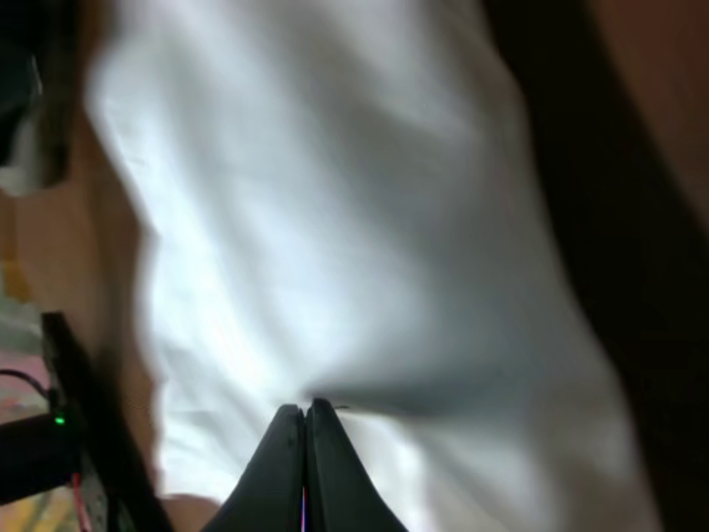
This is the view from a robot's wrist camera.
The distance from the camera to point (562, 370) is 10.1 cm.
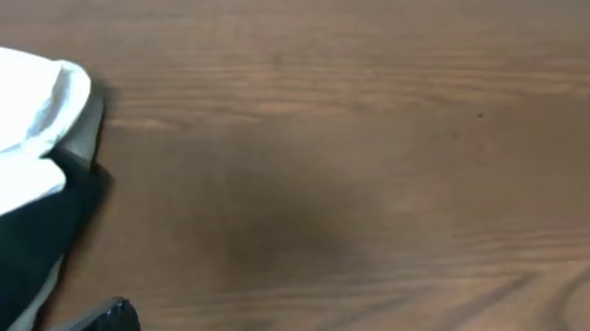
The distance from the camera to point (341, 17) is 52.9 cm.
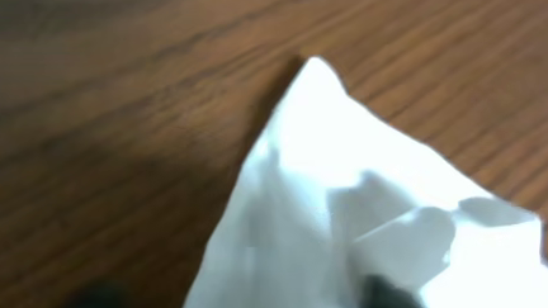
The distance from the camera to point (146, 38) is 11.5 cm.
